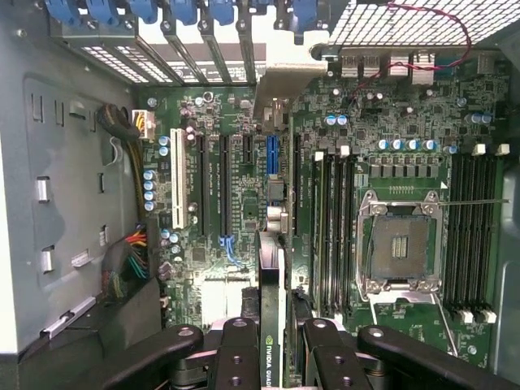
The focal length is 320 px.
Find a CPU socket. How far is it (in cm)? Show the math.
Position in the image: (400, 231)
Edges: (398, 290), (399, 201)
Size in pixels = sqrt((399 - 398)^2 + (290 - 201)^2) = 89 px
Physical size ≈ 8.2 cm
Distance = focal length * physical size / size in pixels = 320 * 8.2 / 89 = 29.5 cm
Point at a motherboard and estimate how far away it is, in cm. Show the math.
Position in the image: (385, 168)
Edges: (147, 214), (499, 214)
Size in pixels = 499 - 147 = 352 px
Physical size ≈ 31.8 cm
Distance = focal length * physical size / size in pixels = 320 * 31.8 / 352 = 28.9 cm
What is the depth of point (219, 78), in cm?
26.1
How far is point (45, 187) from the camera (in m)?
0.168
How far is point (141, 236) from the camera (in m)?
0.265
